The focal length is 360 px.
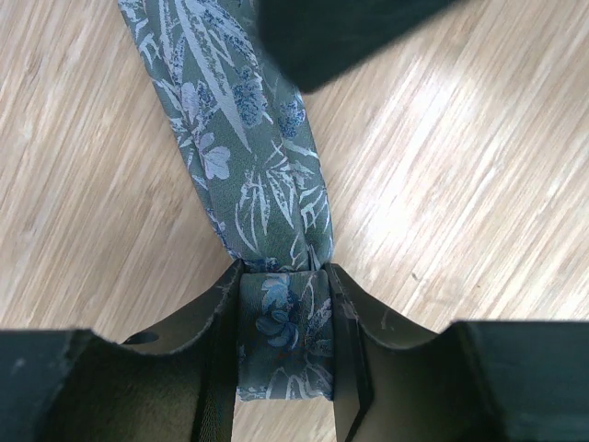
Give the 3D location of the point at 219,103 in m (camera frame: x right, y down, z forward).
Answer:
(-0.027, -0.043, 0.129)

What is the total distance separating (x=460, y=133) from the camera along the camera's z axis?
14.4cm

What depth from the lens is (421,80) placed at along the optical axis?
0.140m

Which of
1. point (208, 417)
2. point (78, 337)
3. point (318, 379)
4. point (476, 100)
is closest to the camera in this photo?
point (78, 337)

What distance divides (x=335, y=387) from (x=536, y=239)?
4.42 inches

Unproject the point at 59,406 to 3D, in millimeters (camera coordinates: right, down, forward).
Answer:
(-20, 15, 30)

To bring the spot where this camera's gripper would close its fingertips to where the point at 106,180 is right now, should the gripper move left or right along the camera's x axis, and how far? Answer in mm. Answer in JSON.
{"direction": "left", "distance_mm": 73}

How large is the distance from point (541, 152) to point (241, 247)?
126mm

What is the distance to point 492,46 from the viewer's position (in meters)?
0.138

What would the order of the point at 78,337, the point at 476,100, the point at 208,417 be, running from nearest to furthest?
the point at 78,337 → the point at 208,417 → the point at 476,100

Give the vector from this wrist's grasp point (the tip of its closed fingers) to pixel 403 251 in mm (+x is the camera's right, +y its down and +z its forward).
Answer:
(49, -6, 2)

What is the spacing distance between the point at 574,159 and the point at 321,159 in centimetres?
10.3

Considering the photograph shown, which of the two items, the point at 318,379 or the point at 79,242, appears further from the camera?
the point at 79,242

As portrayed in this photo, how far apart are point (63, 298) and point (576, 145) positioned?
22.3 cm

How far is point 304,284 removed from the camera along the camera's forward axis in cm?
12.3

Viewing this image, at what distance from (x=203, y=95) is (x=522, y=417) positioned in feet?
0.417

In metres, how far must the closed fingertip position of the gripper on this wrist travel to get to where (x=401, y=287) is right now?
0.050

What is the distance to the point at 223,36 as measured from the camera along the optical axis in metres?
0.126

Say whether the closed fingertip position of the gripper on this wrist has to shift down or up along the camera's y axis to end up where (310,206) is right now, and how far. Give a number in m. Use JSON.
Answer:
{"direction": "up", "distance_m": 0.025}

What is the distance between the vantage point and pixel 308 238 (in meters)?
0.142

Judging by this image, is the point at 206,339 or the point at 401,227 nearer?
the point at 206,339

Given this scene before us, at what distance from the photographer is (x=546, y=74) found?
140 millimetres

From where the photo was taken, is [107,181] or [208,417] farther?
[107,181]

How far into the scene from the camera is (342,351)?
82 mm

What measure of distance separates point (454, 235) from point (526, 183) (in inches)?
1.41

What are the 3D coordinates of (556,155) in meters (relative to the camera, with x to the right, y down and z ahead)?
(0.106, -0.028, 0.145)

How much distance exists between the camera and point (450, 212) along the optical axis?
0.487 ft
